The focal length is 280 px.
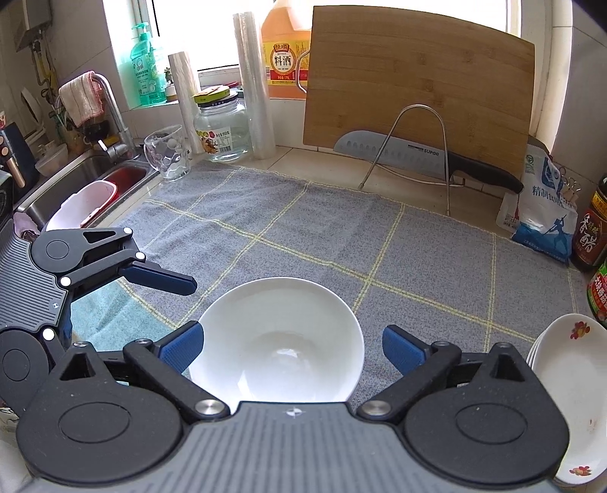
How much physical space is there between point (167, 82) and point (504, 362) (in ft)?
2.960

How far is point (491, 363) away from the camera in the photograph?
0.065 metres

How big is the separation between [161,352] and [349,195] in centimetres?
37.1

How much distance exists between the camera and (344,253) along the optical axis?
331 millimetres

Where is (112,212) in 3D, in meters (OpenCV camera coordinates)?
(-0.343, -0.091, 0.457)

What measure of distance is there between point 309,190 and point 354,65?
211mm

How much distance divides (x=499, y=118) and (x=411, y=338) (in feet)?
1.241

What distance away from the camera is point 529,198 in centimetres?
29.6

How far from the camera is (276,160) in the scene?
522 millimetres

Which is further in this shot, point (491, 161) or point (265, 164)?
point (265, 164)

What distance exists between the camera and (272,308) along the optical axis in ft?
0.639

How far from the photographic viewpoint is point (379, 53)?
1.046 ft

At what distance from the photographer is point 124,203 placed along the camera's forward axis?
476mm

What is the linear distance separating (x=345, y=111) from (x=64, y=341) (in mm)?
433

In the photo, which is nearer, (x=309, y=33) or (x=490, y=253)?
(x=490, y=253)

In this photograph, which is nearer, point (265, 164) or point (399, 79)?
point (399, 79)

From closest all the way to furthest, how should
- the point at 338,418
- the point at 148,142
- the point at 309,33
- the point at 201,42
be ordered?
the point at 338,418 → the point at 309,33 → the point at 148,142 → the point at 201,42

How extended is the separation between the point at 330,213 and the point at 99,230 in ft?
0.956

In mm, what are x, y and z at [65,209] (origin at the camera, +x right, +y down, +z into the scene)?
(-572, -128, 538)

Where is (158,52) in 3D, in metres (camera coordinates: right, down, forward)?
(-0.388, -0.601, 0.587)

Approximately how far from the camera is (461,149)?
0.331 meters

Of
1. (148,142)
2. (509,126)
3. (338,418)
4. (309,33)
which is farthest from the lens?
(148,142)

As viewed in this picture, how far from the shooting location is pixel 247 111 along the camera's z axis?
0.472 m
